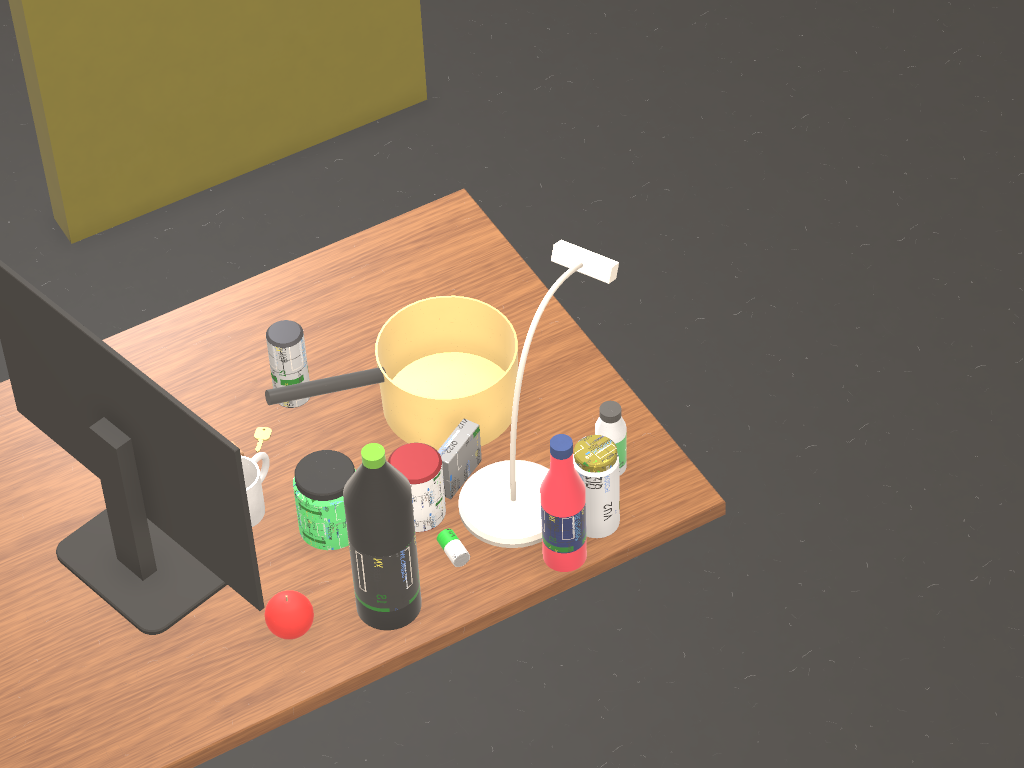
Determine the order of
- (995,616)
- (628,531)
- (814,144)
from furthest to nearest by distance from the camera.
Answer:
(814,144) → (995,616) → (628,531)

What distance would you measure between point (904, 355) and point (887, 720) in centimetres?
84.8

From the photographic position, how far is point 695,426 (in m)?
5.33

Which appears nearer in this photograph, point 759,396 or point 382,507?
point 382,507

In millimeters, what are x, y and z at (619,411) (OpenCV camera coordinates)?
(147, 38, 3933)

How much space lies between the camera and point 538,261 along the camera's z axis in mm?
5636

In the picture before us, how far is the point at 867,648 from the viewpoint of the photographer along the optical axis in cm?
497.1

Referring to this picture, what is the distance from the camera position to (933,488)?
5.21 meters

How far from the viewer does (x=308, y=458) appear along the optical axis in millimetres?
3895

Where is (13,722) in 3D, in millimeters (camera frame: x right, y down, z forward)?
(-650, 442, 3760)

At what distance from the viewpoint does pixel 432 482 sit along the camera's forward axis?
388.6 cm

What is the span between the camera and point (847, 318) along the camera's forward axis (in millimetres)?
5503

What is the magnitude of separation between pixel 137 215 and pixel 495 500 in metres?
1.99

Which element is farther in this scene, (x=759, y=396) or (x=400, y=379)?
(x=759, y=396)

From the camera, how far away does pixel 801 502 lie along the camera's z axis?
5.20 m

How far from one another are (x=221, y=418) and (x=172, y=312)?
0.23 m

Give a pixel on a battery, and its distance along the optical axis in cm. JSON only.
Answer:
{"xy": [453, 547], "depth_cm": 390.2}

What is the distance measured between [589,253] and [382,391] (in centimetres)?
38.4
